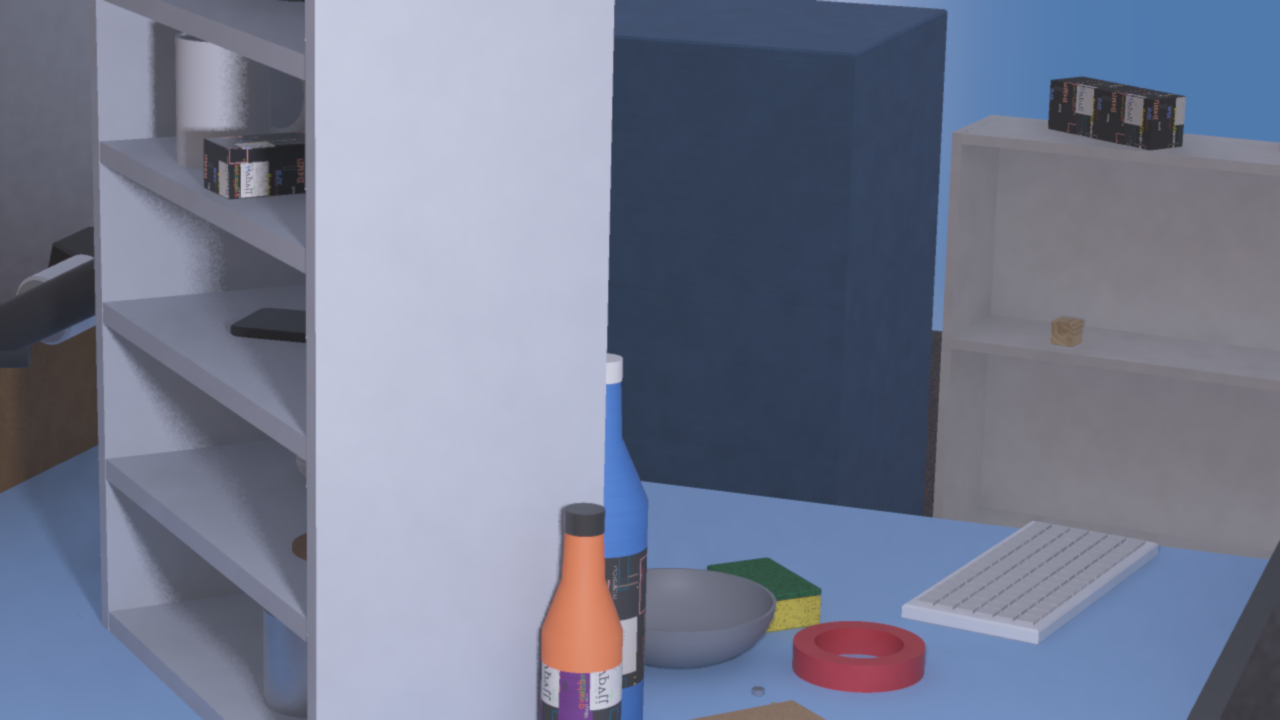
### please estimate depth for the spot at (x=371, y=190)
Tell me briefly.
The spot at (x=371, y=190) sits 6.9 ft from the camera.

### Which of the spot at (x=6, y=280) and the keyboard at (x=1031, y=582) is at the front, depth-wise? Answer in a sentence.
Of the two, the spot at (x=6, y=280) and the keyboard at (x=1031, y=582), the one nearest the camera is the keyboard at (x=1031, y=582).

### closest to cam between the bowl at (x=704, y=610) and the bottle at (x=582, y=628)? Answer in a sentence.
Between the bowl at (x=704, y=610) and the bottle at (x=582, y=628), the one that comes first in depth is the bottle.

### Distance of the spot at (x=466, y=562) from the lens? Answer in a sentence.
Along the camera's viewing axis, the spot at (x=466, y=562) is 7.3 ft out.

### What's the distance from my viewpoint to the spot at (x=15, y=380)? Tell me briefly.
The depth at the spot at (x=15, y=380) is 9.8 ft.

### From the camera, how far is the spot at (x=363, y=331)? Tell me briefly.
The spot at (x=363, y=331) sits 7.0 ft from the camera.

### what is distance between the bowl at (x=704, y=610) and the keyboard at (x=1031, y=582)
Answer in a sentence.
In the real scene, the bowl at (x=704, y=610) and the keyboard at (x=1031, y=582) are separated by 1.0 ft, point to point.

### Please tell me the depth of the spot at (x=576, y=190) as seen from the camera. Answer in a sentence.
In camera coordinates, the spot at (x=576, y=190) has a depth of 7.2 ft.

